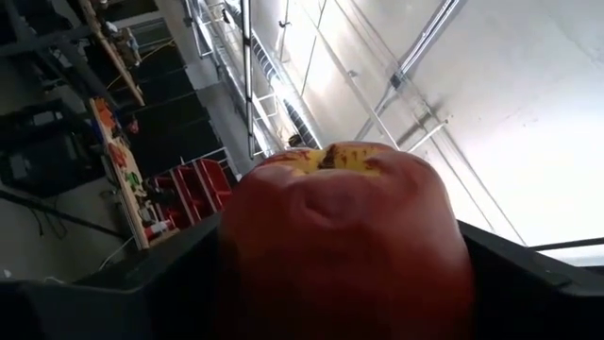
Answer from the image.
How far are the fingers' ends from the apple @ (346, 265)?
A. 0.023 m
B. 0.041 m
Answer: B
